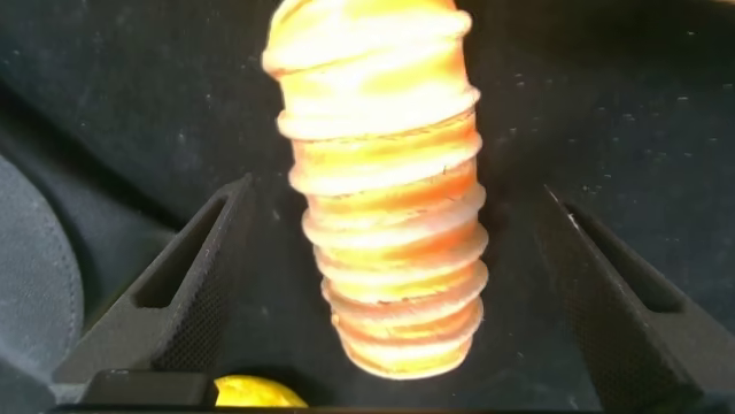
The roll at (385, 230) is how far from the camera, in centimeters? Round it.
Somewhere near 11 cm.
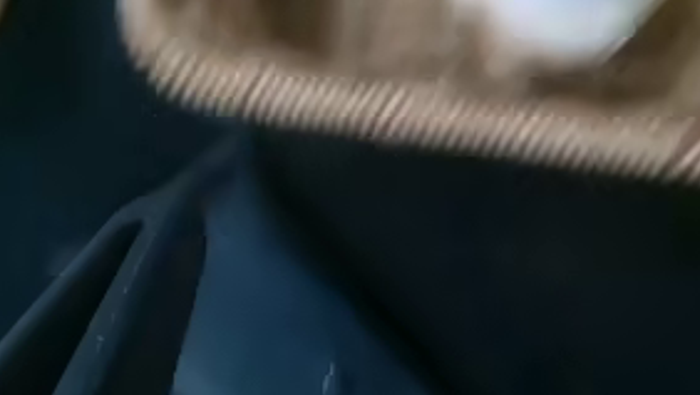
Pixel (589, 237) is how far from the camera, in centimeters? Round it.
Somewhere near 24 cm.
